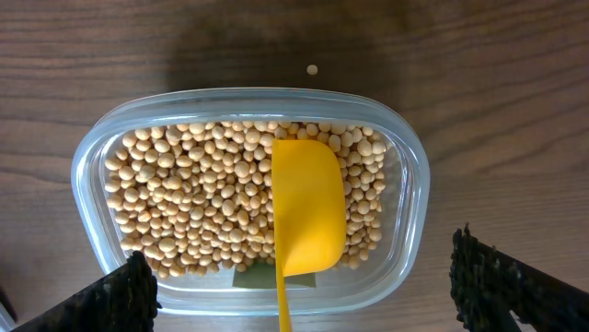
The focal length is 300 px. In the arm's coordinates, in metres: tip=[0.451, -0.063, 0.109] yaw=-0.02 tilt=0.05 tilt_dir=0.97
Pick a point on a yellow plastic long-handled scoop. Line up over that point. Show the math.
Yellow plastic long-handled scoop: at (307, 184)
Where the gripper would land: (289, 211)
Offset right in the image ≈ 0.009 m
Offset up in the image ≈ 0.010 m
Image right, in the arm's axes = (cos(yaw), sin(yaw)) = (cos(-0.02), sin(-0.02)) = (1.000, -0.020)
Image up, in the arm's axes = (-sin(yaw), cos(yaw)) = (0.020, 1.000)
Move = offset right · image right + offset up · image up = 0.009 · (1.000, -0.020) + 0.010 · (0.020, 1.000) = (0.009, 0.010) m
Goal = tip + move = (0.451, -0.063) + (0.009, 0.010) = (0.460, -0.053) m
Length of the move = √(0.009² + 0.010²) = 0.013 m
Lined up before the move (within 0.02 m)? 0.013 < 0.02, so yes
